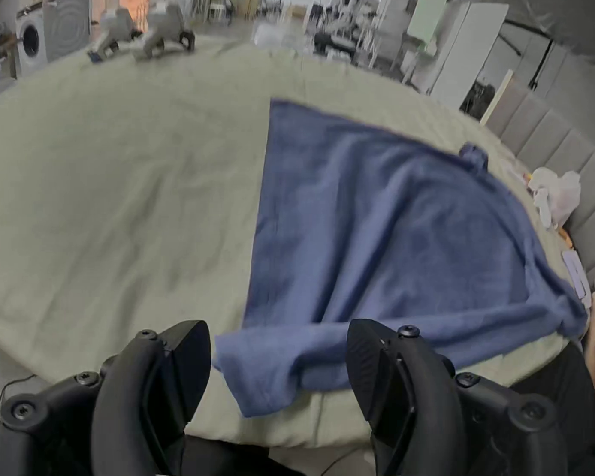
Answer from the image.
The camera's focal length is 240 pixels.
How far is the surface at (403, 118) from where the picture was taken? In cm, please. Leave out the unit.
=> 55
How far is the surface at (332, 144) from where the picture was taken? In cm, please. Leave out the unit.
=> 33
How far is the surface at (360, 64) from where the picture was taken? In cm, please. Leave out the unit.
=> 319
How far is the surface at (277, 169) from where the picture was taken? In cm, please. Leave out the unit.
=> 27
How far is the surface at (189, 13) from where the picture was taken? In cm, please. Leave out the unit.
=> 367
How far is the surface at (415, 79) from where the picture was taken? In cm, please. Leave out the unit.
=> 327
